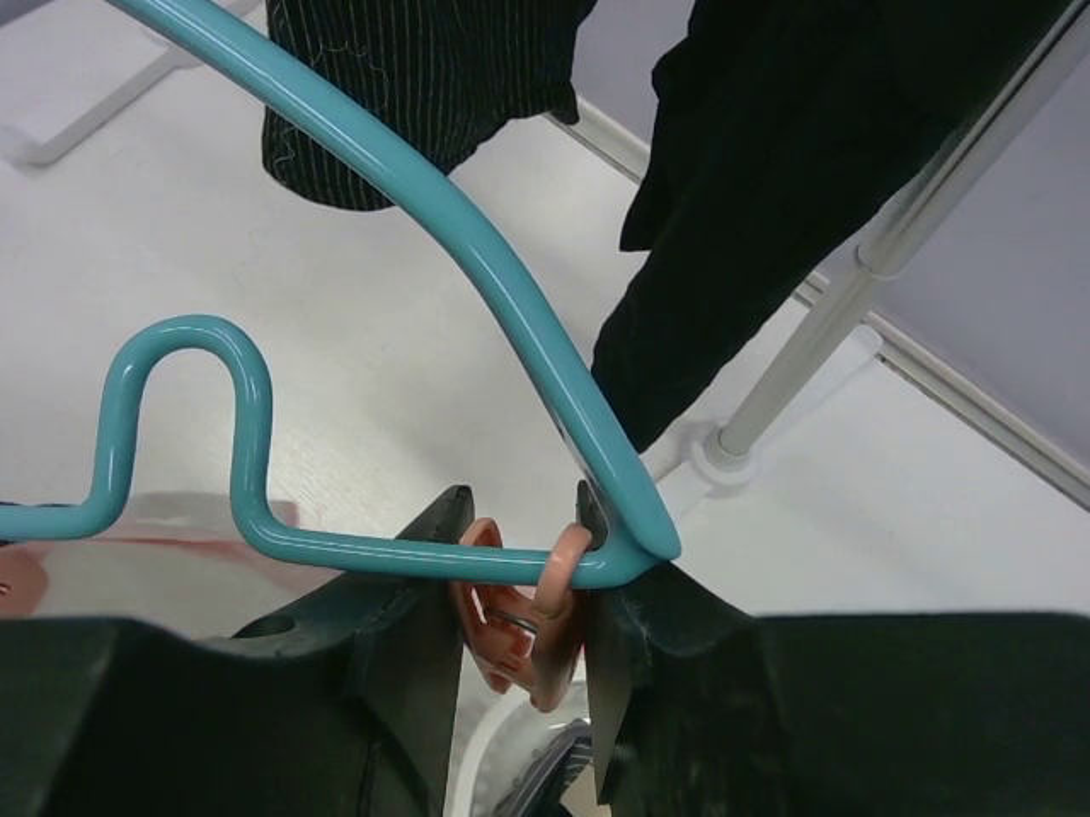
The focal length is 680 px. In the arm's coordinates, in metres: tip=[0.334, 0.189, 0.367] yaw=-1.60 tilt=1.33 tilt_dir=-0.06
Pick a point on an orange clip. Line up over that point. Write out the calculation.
Orange clip: pixel (523, 639)
Going straight down, the gripper lands at: (524, 500)
Gap right in the picture: about -0.001 m
Gap up in the picture: about -0.032 m
Picture right, in the arm's axes = (cos(yaw), sin(yaw)) = (cos(-1.60), sin(-1.60)) = (-0.029, -1.000)
Picture up, in the arm's axes = (-sin(yaw), cos(yaw)) = (1.000, -0.029)
Move = gap right * picture right + gap up * picture up = -0.001 * (-0.029, -1.000) + (-0.032) * (1.000, -0.029) = (-0.032, 0.002) m
New position = tip + move = (0.334, 0.189) + (-0.032, 0.002) = (0.302, 0.191) m
Length of the move = sqrt((-0.032)^2 + 0.002^2) = 0.032 m
Lined up before the move (within 0.02 m)? 0.032 >= 0.02, so no
